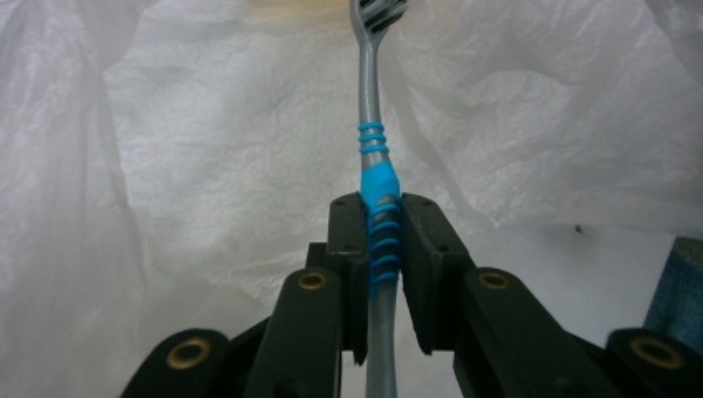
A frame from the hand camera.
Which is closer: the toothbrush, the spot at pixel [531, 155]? The toothbrush
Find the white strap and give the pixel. No white strap visible
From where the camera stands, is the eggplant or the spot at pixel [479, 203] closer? Eggplant not visible
